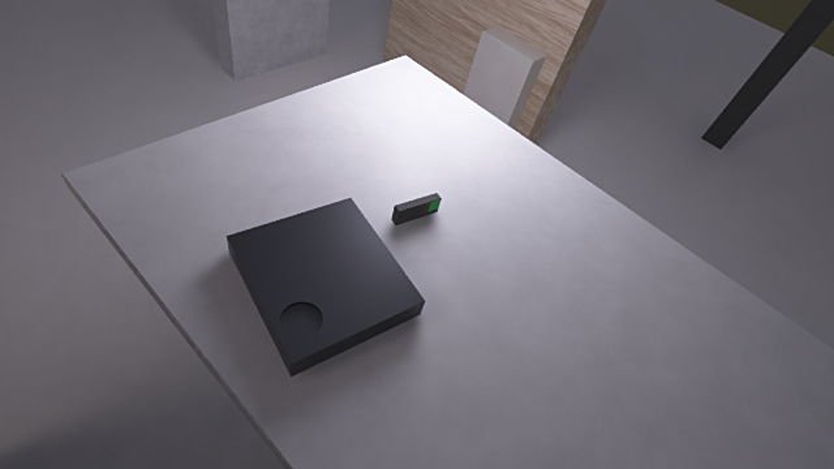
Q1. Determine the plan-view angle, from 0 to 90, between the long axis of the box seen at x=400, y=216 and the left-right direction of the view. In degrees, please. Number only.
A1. 32

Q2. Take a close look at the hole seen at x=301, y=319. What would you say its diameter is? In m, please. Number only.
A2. 0.050

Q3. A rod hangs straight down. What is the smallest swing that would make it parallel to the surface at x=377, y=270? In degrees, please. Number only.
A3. 90

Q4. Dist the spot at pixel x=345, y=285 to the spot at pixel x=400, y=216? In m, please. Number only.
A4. 0.165

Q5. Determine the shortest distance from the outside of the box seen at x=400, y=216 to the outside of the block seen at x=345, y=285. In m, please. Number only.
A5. 0.053

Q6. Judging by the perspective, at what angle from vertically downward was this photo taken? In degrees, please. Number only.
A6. 42

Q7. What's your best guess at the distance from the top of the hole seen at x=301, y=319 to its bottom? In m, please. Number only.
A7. 0.006

